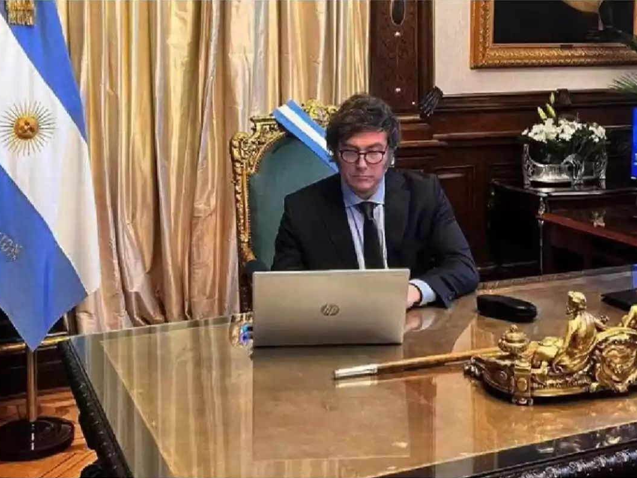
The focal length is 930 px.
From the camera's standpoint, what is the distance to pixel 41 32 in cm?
318

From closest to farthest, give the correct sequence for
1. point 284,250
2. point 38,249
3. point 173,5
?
point 284,250 < point 38,249 < point 173,5

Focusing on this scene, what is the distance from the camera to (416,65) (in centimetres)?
429

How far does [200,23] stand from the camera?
12.6 ft

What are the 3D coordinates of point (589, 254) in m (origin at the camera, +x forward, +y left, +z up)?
(3.52, -1.02, -0.06)

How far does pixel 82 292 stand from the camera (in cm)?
327

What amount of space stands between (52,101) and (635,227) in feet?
7.02

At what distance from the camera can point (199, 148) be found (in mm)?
3861

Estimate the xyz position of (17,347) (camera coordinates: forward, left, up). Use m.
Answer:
(3.66, 1.18, -0.43)

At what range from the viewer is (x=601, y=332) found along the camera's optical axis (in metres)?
1.63

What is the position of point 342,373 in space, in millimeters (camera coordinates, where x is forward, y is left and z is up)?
(1695, -44, -244)

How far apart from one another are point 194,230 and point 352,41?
1.08 m

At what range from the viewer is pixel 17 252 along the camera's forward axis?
3.13 meters

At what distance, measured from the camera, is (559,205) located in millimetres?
4260

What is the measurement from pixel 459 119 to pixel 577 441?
10.6 feet

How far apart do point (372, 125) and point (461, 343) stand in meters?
0.72

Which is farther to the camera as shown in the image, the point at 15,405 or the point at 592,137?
the point at 592,137

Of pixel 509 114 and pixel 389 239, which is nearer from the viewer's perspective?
pixel 389 239

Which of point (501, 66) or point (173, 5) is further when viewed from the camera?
point (501, 66)

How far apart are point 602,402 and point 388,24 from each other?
2.90 m

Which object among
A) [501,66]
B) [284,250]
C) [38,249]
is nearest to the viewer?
[284,250]

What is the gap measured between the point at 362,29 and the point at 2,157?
1.73 metres

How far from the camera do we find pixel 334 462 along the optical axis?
133 cm
